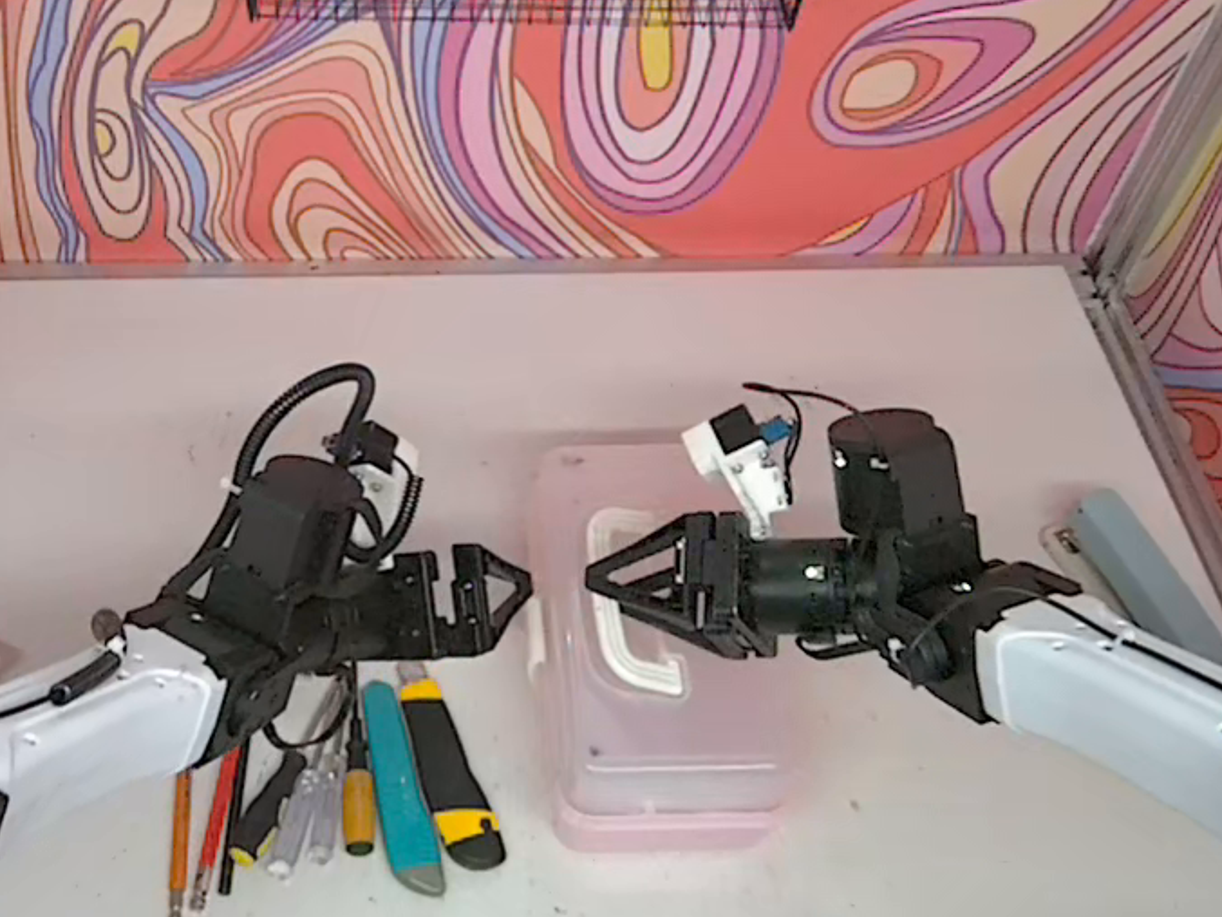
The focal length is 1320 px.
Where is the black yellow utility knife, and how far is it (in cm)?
(461, 818), 88.9 cm
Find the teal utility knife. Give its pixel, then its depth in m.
(409, 832), 0.889 m
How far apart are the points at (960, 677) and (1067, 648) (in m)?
0.07
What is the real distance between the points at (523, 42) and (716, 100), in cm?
18.3
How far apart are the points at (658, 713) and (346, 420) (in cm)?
27.0
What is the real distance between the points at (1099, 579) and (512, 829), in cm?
48.7
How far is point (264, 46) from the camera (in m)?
1.11
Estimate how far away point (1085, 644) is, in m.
0.60
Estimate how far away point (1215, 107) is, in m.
1.13
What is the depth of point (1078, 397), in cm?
117.3
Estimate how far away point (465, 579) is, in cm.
80.1
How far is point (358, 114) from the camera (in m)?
1.16
